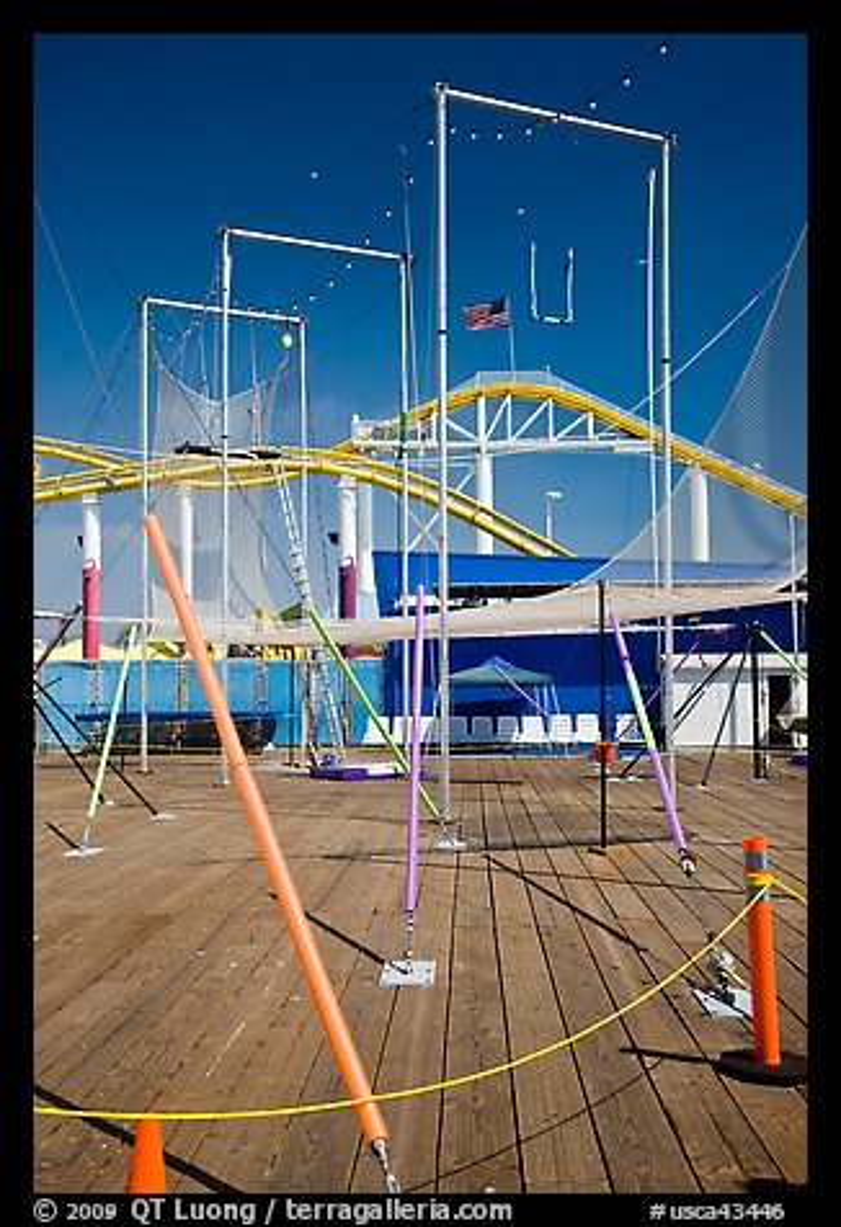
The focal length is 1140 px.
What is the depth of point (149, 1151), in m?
2.912
